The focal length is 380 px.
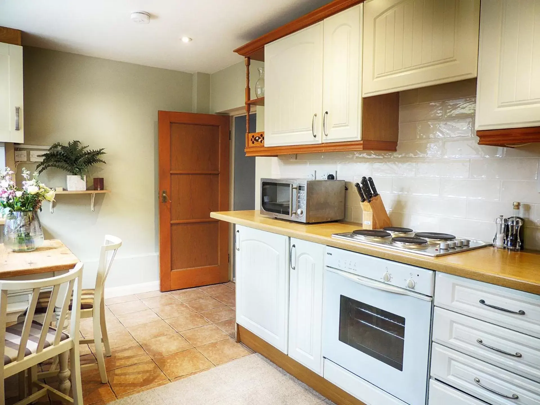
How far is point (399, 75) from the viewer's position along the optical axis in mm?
2008

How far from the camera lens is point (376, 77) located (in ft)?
6.99

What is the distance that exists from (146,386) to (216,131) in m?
2.82

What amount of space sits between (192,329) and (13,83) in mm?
2493

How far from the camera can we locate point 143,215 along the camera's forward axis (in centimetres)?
425

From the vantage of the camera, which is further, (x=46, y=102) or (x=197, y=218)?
(x=197, y=218)

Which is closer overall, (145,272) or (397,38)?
(397,38)

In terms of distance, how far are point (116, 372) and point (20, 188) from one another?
1926mm

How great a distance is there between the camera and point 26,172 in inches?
97.6

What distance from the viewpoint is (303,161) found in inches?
123

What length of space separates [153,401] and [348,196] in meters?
1.79

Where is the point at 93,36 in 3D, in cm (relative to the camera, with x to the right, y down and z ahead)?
(-151, -142, 329)

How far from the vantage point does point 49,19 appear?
2928 millimetres

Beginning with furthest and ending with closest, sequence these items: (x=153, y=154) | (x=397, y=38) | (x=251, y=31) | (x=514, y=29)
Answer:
(x=153, y=154) → (x=251, y=31) → (x=397, y=38) → (x=514, y=29)

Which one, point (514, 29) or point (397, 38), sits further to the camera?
point (397, 38)

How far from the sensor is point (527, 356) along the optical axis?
1314 millimetres

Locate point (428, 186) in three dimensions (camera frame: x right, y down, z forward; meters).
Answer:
(0.92, -0.10, 2.22)

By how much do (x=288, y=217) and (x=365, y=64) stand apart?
1.07 m

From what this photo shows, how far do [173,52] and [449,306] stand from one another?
332 cm

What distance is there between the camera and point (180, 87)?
4406 millimetres

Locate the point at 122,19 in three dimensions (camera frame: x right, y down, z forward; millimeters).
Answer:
(-1124, -1394, 2930)

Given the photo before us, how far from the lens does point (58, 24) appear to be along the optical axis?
3.02m

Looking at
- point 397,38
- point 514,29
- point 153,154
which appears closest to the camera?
point 514,29
